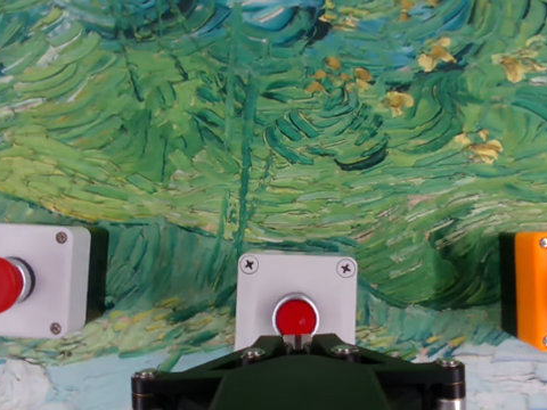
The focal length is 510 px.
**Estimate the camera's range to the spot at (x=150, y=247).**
~15.9 inches

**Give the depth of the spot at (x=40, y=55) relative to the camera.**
~16.3 inches

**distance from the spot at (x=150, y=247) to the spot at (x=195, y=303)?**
~2.2 inches

